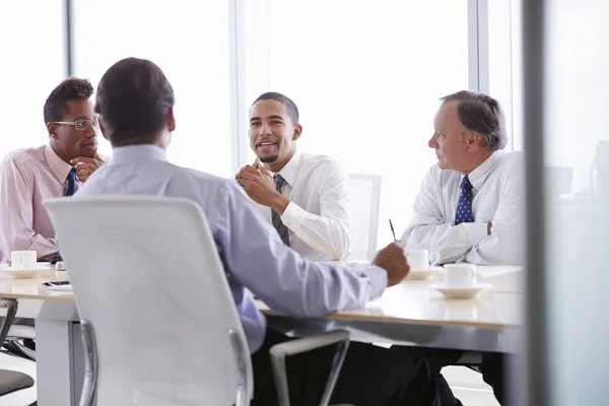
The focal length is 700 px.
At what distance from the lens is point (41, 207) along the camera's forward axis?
3.21 metres

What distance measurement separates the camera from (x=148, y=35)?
567 cm

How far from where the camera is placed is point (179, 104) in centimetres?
550

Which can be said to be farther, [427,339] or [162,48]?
[162,48]

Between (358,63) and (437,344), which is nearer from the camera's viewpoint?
(437,344)

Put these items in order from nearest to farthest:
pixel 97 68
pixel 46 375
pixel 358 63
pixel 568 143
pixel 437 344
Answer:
1. pixel 568 143
2. pixel 437 344
3. pixel 46 375
4. pixel 358 63
5. pixel 97 68

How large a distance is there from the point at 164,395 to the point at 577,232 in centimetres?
99

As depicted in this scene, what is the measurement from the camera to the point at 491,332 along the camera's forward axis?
132 cm

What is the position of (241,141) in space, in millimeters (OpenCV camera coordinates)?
(-484, -468, 5352)

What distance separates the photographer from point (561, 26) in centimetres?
63

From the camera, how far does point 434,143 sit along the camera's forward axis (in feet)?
10.3

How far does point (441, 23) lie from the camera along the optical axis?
183 inches

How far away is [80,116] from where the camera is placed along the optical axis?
320 cm

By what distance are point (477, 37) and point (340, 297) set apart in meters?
3.41

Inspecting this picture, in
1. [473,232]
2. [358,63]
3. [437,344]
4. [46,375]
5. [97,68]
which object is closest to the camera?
[437,344]

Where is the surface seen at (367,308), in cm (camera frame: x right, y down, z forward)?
(14, 24, 157)

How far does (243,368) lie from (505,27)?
3637 mm

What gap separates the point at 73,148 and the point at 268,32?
240 cm

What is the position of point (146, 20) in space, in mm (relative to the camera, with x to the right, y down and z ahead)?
(-1274, -1471, 5664)

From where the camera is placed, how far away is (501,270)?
219 centimetres

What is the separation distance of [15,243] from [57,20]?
3396 millimetres

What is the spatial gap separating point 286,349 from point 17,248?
6.89ft
